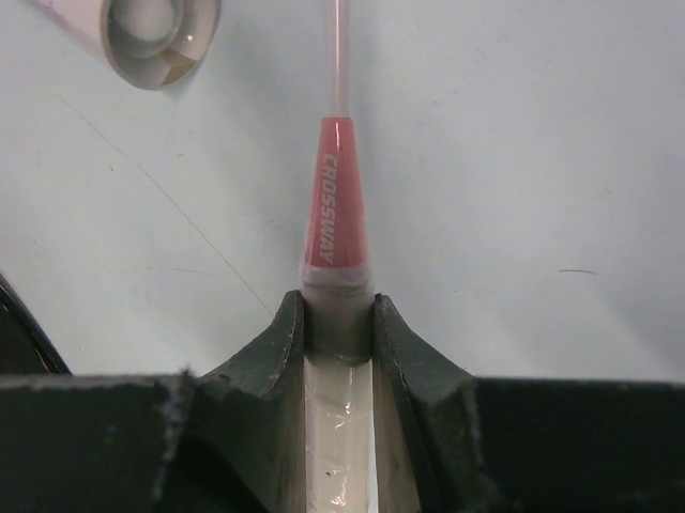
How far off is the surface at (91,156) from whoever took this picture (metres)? 0.275 metres
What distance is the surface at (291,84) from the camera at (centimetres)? 21.5 centimetres
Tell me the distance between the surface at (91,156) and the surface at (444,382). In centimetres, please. 28.7 centimetres
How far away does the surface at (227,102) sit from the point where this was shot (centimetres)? 23.0 centimetres
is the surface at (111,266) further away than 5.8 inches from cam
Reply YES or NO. YES
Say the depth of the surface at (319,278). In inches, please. 5.5 inches
